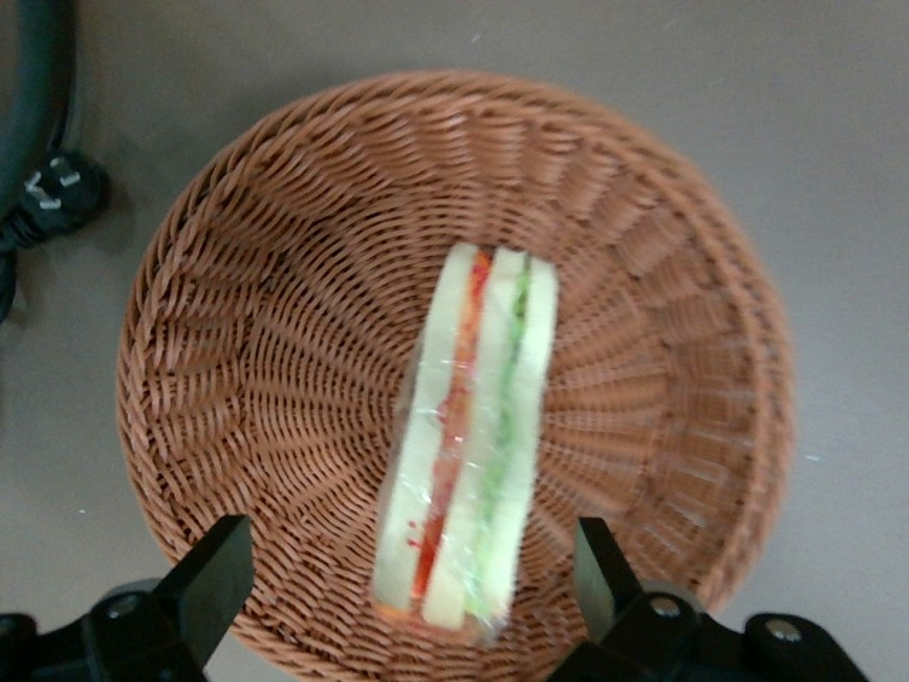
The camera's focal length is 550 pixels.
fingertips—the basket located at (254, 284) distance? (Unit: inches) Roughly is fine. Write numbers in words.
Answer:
Six inches.
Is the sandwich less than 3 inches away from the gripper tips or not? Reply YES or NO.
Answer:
YES.
